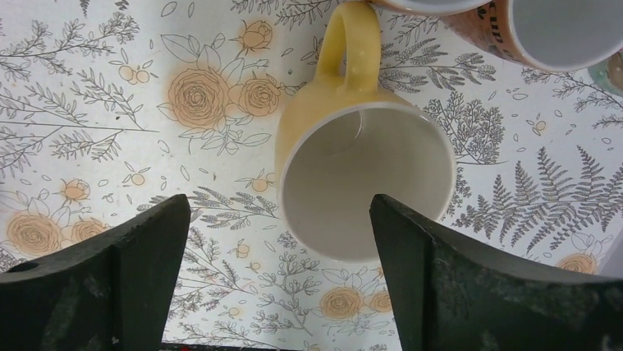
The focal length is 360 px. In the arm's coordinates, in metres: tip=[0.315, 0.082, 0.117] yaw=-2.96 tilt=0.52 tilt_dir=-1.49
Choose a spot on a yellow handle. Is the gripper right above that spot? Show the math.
Yellow handle: pixel (351, 36)
Where the gripper would land: (279, 197)
Error right in the image ≈ 0.030 m
Error up in the image ≈ 0.065 m
Image right, in the arm's axes = (cos(yaw), sin(yaw)) = (cos(-2.96), sin(-2.96)) = (-0.984, -0.181)
Image up, in the arm's axes = (-sin(yaw), cos(yaw)) = (0.181, -0.984)
Move = error right × image right + error up × image up = 0.030 × (-0.984, -0.181) + 0.065 × (0.181, -0.984) = (-0.018, -0.069) m
New position = tip + move = (0.315, 0.082) + (-0.018, -0.069) = (0.297, 0.013) m
Distance to move = √((-0.018)² + (-0.069)²) = 0.071 m
Lined up (within 0.02 m)? 0.071 ≥ 0.02, so no
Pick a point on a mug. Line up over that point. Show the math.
Mug: pixel (361, 147)
Where the gripper would land: (279, 197)
Error right in the image ≈ 0.062 m
Error up in the image ≈ -0.011 m (measured parallel to the ground, though from here the point appears above the landing spot)
Image right, in the arm's axes = (cos(yaw), sin(yaw)) = (cos(-2.96), sin(-2.96)) = (-0.984, -0.181)
Image up, in the arm's axes = (-sin(yaw), cos(yaw)) = (0.181, -0.984)
Move = error right × image right + error up × image up = 0.062 × (-0.984, -0.181) + (-0.011) × (0.181, -0.984) = (-0.063, 0.000) m
New position = tip + move = (0.315, 0.082) + (-0.063, 0.000) = (0.252, 0.082) m
Distance to move = √((-0.063)² + 0.000²) = 0.063 m
Lined up to begin with (within 0.02 m)? 0.063 ≥ 0.02, so no
